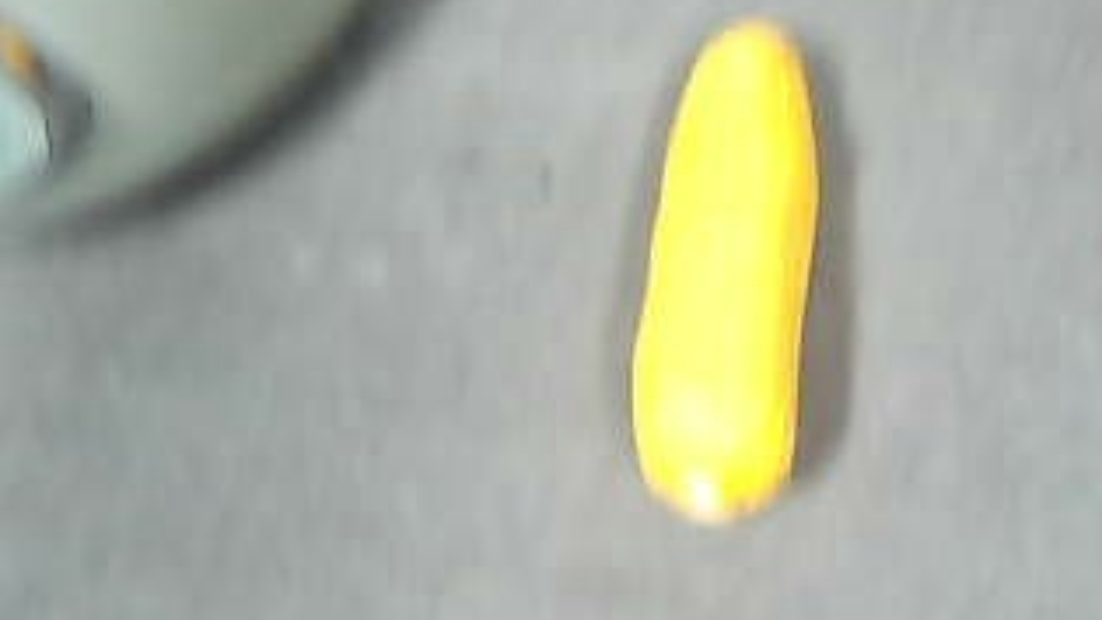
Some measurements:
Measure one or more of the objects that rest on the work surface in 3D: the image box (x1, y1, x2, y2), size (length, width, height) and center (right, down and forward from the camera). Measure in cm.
yellow squash: [633, 21, 819, 522]; [13.1, 3.8, 3.5]; [4.7, -0.9, 39.6] cm

